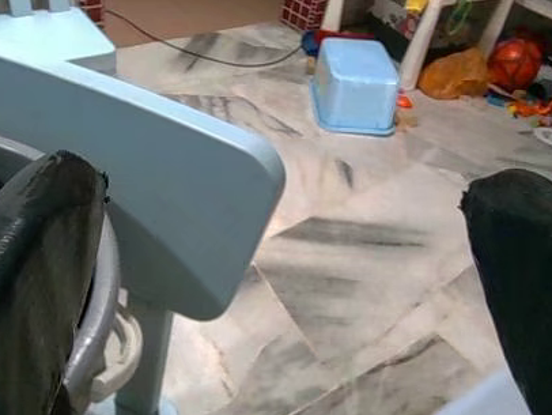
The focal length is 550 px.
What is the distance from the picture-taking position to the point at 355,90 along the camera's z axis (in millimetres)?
1575

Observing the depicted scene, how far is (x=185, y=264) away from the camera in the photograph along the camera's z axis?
1.550 feet

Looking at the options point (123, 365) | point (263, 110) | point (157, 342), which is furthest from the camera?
point (263, 110)

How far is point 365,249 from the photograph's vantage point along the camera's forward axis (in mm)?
1306

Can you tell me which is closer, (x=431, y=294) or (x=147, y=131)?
(x=147, y=131)

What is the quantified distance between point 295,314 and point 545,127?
48.77 inches

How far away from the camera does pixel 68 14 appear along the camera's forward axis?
51.98 inches

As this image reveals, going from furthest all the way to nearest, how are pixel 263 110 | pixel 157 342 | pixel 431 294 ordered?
pixel 263 110
pixel 431 294
pixel 157 342

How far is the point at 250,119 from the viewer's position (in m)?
1.622

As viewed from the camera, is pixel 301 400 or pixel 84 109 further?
pixel 301 400

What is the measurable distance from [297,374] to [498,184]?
0.987 metres

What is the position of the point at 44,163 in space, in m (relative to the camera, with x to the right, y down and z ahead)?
(-0.036, -0.007, 0.084)

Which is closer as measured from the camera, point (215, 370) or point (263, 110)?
point (215, 370)

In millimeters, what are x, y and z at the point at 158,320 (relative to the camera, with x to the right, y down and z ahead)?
(-113, 107, 530)

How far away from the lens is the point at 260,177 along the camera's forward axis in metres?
0.405

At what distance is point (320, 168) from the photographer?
4.947 ft

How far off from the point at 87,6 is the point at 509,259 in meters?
1.561

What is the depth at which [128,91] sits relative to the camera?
0.427m

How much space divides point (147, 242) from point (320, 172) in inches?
41.34

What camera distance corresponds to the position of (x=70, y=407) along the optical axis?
287 mm

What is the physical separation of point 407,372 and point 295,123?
816mm

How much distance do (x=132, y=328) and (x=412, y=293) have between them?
3.065 feet

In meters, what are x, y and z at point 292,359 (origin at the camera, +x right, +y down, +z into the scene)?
(0.029, 0.282, 1.057)
